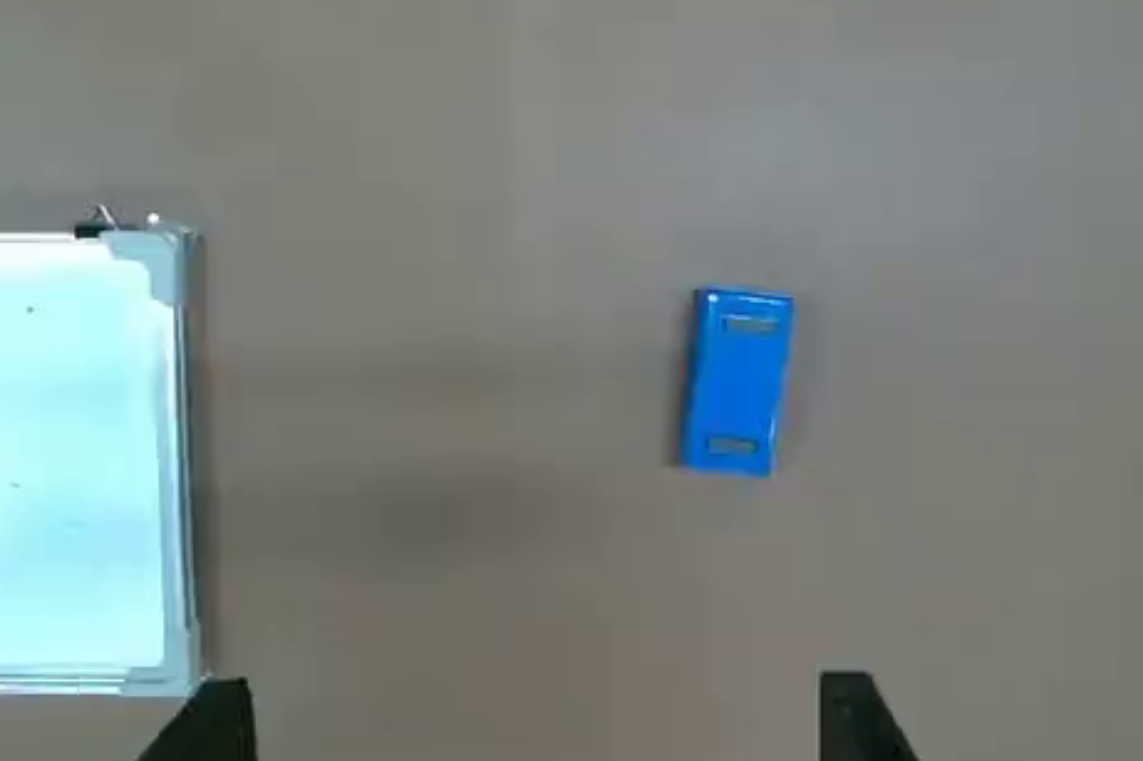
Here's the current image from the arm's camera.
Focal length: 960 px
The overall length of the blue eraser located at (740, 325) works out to 10.8cm.
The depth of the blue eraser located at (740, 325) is 56.1cm.
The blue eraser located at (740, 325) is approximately 5.4cm in width.
